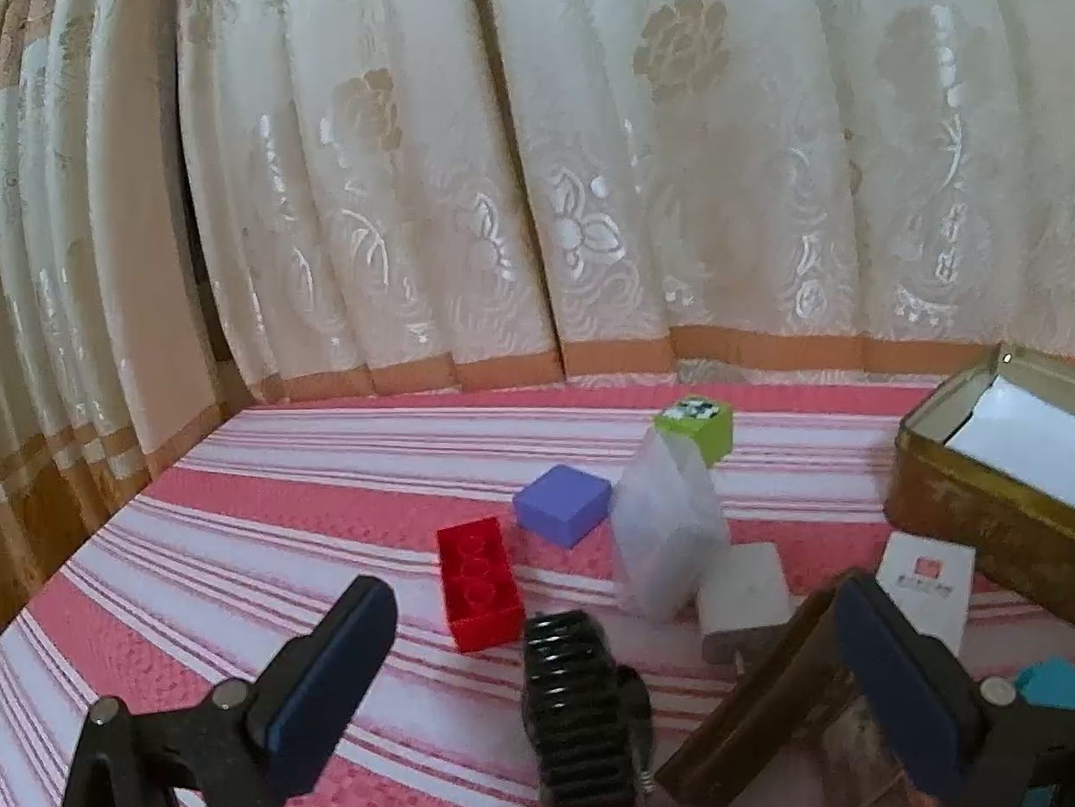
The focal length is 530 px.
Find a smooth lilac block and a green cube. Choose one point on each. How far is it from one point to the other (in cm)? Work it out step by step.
Smooth lilac block: at (568, 500), depth ≈ 26.8 cm
Green cube: at (697, 418), depth ≈ 30.3 cm
Gap across the image ≈ 8.3 cm
Depth gap = 30.3 − 26.8 = 3.5 cm
Total distance = √(gap across the image² + depth gap²) = √(8.3² + 3.5²) = 9.0 cm
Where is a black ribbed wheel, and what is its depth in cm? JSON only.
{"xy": [586, 709], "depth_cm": 13.4}
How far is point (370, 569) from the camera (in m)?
0.255
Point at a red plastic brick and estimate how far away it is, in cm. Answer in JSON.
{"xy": [482, 596], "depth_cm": 20.8}
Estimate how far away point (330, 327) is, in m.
0.444
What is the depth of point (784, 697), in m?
0.142
